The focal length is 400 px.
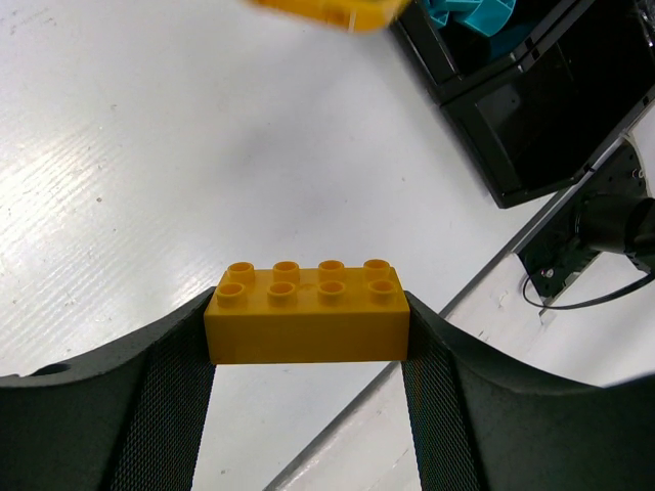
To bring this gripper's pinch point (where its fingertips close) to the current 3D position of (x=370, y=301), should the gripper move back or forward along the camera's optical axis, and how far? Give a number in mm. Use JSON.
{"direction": "back", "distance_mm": 25}

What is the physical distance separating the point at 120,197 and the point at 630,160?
21.03 inches

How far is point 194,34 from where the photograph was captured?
277mm

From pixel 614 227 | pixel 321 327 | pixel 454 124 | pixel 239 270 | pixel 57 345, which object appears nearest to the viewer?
pixel 321 327

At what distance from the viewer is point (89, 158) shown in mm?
266

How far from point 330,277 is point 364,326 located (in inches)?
0.94

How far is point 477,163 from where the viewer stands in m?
0.361

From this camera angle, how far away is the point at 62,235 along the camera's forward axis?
26.9 centimetres

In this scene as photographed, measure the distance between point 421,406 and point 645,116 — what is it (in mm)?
540

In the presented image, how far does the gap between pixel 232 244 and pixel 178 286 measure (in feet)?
0.170

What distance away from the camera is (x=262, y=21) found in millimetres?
292

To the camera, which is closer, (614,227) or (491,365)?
(491,365)

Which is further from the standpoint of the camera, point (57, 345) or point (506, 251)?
point (506, 251)

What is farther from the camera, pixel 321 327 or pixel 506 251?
pixel 506 251

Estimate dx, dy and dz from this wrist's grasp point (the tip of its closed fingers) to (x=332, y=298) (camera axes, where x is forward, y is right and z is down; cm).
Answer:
(-2.8, 0.8, -0.3)

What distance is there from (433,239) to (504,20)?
194 mm

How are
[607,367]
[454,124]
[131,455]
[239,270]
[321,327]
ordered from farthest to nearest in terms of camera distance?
[607,367] → [454,124] → [239,270] → [321,327] → [131,455]

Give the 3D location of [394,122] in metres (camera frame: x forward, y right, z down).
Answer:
(0.348, 0.060, -0.110)

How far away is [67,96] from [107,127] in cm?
2.9

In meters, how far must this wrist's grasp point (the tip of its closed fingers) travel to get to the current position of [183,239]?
0.182

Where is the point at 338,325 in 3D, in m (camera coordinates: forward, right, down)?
(0.119, 0.004, 0.023)

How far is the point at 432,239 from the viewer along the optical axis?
1.270ft

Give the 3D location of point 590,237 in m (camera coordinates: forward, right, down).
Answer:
(0.432, 0.287, -0.011)

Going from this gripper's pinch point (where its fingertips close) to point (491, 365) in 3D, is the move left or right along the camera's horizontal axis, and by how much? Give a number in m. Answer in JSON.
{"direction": "right", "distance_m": 0.040}

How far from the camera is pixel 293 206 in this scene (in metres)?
0.328

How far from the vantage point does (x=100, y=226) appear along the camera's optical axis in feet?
0.907

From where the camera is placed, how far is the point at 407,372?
13.0 cm
